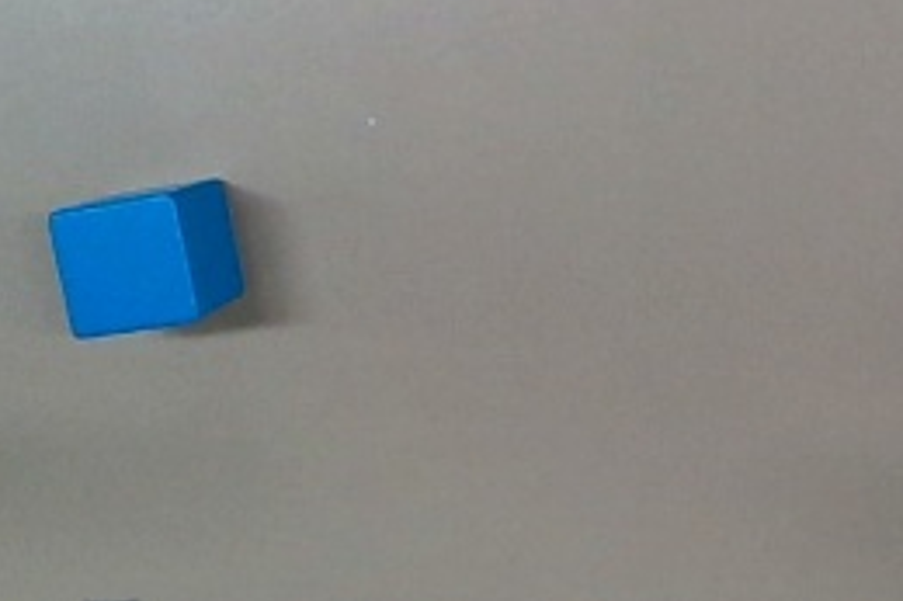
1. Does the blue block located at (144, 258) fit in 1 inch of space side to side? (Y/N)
N
